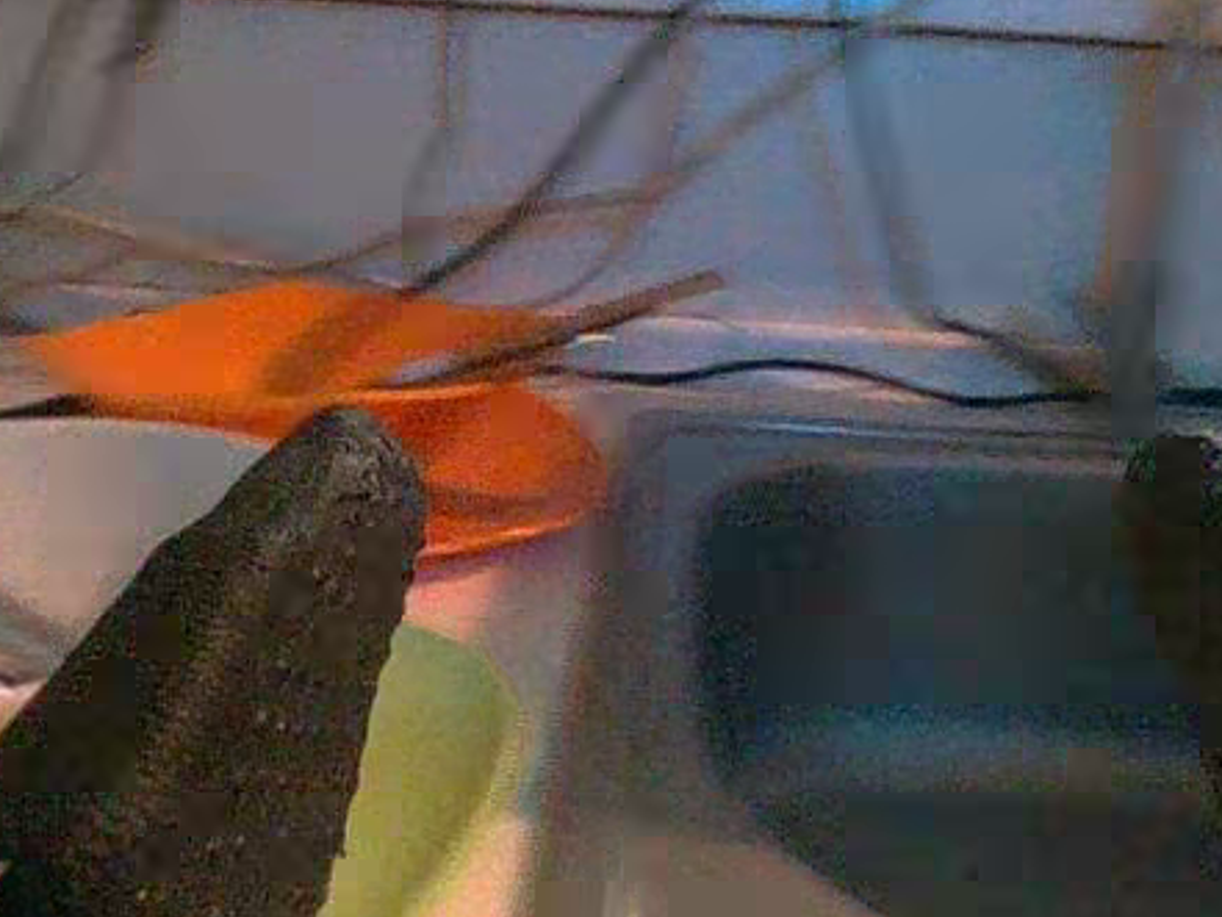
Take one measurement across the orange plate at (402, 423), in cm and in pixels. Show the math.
True size: about 20.8 cm
Edge pixels: (60, 378), (593, 449)
Size in pixels = sqrt((593 - 60)^2 + (449 - 378)^2) = 538 px
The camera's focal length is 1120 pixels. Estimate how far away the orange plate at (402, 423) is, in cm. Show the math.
Distance = focal length * true size / size in pixels = 1120 * 20.8 / 538 = 43.3 cm
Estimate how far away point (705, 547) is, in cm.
45.2
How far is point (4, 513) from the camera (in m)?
0.284
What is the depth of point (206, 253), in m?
0.605
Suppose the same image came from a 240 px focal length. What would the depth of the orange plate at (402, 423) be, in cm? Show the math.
Distance = focal length * true size / size in pixels = 240 * 20.8 / 538 = 9.3 cm
